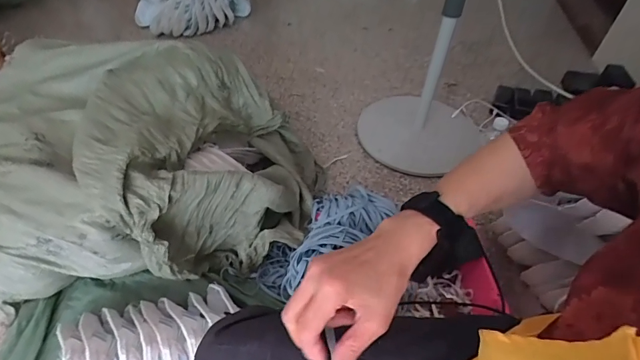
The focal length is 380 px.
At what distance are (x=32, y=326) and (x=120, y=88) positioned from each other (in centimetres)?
53.5

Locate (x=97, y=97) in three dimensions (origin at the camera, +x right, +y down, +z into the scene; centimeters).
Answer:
(-48.0, -17.7, 77.0)

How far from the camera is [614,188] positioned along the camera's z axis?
34.1cm

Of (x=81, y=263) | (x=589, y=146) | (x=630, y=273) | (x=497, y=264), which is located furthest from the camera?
(x=497, y=264)

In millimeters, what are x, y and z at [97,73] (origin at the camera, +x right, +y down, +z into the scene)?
(-572, -274, 915)

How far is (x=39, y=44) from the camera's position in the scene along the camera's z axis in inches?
36.68

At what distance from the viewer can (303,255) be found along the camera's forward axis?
800 millimetres

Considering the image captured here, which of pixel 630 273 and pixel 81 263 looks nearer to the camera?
pixel 630 273

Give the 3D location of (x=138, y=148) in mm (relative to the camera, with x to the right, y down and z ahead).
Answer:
(-341, -59, 681)

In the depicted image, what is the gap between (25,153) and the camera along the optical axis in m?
0.741

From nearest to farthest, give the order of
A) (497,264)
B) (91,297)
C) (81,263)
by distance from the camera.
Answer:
(81,263)
(91,297)
(497,264)

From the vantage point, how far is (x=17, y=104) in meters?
0.836

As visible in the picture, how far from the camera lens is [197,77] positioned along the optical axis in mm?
903

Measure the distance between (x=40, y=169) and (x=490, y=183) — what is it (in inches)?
30.30

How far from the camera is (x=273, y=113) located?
1061mm

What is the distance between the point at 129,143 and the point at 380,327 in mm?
567

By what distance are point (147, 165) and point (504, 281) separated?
854 mm

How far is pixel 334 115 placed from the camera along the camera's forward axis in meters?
1.501

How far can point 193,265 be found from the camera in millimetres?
848

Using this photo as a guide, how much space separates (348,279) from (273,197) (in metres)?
0.514

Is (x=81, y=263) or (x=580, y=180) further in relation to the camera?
(x=81, y=263)

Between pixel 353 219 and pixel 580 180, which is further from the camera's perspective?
pixel 353 219

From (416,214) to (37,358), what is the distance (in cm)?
80.0
